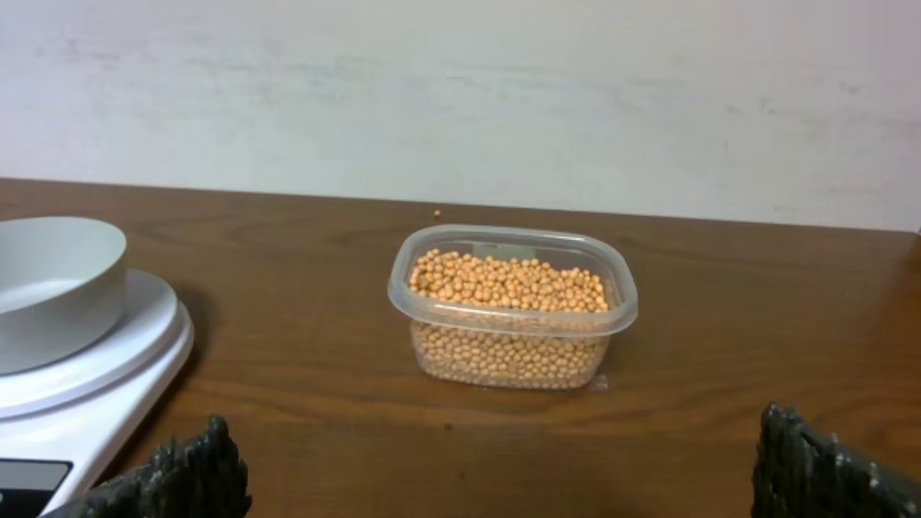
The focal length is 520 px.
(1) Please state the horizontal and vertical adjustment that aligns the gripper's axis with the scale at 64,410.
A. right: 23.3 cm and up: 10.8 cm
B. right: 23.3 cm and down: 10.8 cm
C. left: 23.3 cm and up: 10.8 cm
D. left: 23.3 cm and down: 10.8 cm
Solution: D. left: 23.3 cm and down: 10.8 cm
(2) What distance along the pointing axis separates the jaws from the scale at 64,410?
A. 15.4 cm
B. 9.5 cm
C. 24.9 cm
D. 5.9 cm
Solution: A. 15.4 cm
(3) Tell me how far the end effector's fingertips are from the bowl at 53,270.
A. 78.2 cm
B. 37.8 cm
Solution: B. 37.8 cm
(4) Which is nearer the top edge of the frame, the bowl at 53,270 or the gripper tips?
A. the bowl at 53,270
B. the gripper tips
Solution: A. the bowl at 53,270
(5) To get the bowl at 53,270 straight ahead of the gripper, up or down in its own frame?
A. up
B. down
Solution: B. down
